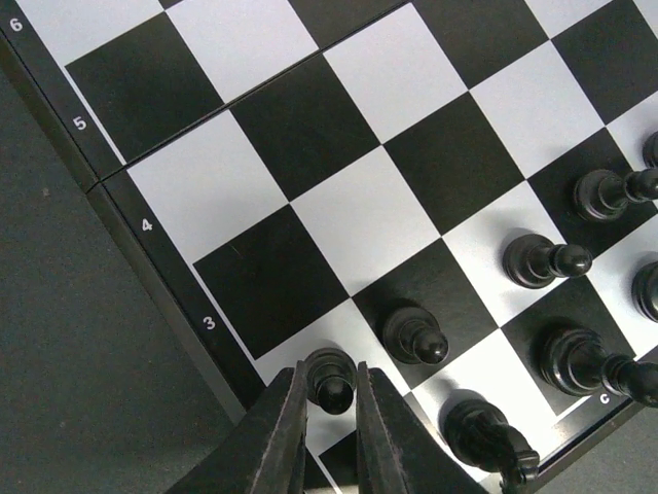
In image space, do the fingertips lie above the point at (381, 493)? yes
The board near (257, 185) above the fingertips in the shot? yes
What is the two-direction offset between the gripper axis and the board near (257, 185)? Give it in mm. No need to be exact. left 21 millimetres, up 39 millimetres
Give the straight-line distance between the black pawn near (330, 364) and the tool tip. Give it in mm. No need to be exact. 11 millimetres
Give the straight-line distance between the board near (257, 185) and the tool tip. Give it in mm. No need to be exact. 57 millimetres
